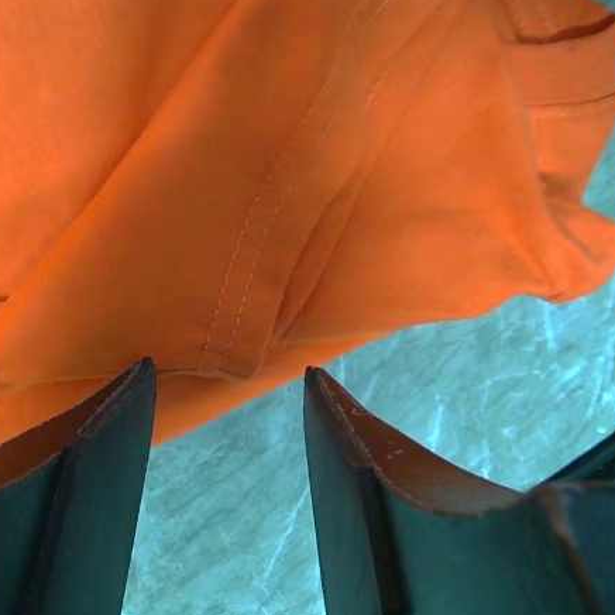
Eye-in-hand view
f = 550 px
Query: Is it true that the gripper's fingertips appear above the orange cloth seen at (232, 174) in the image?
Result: no
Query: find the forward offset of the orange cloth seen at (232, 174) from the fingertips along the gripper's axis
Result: 3.6 cm
